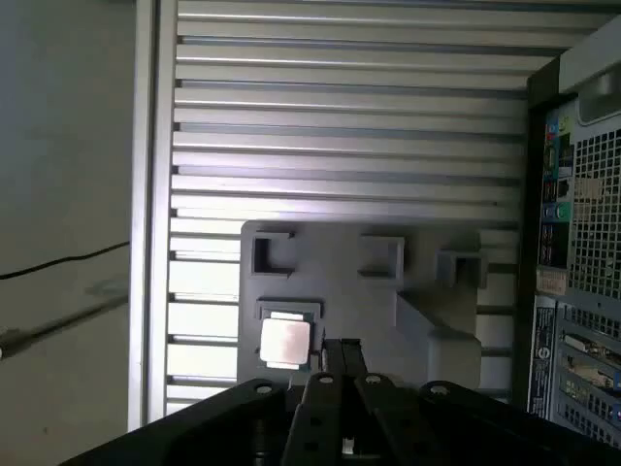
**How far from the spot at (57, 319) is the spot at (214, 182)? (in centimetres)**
I'd say 39.4 cm.

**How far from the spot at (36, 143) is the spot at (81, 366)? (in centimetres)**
I'd say 71.7 cm.

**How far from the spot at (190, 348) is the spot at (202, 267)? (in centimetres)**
I'd say 7.8 cm.

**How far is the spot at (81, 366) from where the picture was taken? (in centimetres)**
That's 120.7 cm.

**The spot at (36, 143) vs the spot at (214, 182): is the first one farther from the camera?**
Yep

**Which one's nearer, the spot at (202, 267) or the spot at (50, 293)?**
The spot at (202, 267) is closer to the camera.

